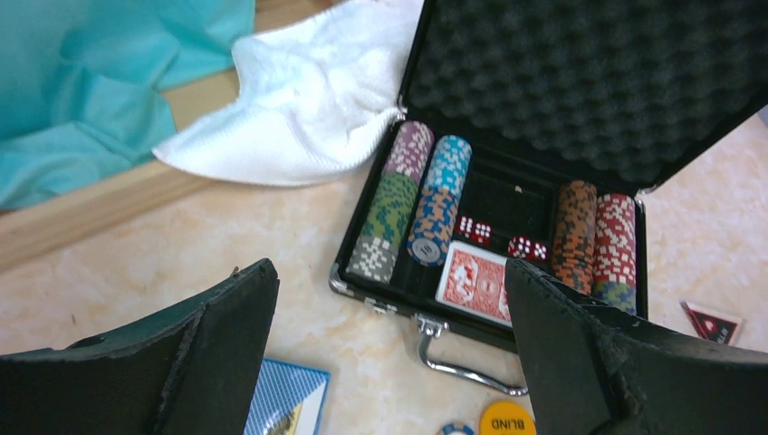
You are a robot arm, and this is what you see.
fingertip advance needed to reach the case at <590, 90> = 0.24 metres
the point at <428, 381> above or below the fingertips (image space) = below
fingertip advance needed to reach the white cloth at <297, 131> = 0.22 metres
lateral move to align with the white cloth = 0.09 metres left
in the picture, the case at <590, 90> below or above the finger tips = above
